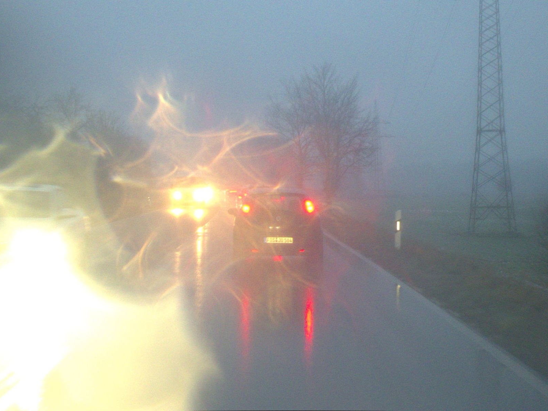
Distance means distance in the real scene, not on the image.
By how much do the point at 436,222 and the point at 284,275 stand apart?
5.39m

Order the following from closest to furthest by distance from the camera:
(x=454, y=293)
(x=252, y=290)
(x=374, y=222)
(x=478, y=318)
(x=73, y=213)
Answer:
(x=478, y=318)
(x=454, y=293)
(x=73, y=213)
(x=252, y=290)
(x=374, y=222)

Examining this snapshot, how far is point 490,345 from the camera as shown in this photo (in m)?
11.5

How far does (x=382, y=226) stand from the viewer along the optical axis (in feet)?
81.6

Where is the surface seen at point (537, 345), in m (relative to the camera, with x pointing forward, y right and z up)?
(11.14, 2.51, -1.32)

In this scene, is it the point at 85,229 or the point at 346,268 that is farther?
the point at 346,268

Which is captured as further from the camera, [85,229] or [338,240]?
[338,240]

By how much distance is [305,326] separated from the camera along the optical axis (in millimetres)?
20290

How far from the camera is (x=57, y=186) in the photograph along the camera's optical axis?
61.7 feet

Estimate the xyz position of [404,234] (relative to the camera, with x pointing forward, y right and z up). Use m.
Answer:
(24.79, 2.76, -0.60)

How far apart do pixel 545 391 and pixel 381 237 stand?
15959 millimetres

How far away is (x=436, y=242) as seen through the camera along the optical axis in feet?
81.0

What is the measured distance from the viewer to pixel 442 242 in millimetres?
24621

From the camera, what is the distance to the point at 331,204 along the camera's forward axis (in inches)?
808

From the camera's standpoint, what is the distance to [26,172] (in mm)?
16665

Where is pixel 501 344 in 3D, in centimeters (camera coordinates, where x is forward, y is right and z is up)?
(1147, 223, -135)

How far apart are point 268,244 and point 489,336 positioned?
8.64 meters

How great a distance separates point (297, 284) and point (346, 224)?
135 centimetres

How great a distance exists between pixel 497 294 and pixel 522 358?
450 cm

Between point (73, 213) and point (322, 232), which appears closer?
point (73, 213)

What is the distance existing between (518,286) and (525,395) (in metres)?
8.18

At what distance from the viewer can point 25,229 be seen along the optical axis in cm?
1682

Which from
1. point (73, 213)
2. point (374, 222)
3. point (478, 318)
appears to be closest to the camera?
point (478, 318)
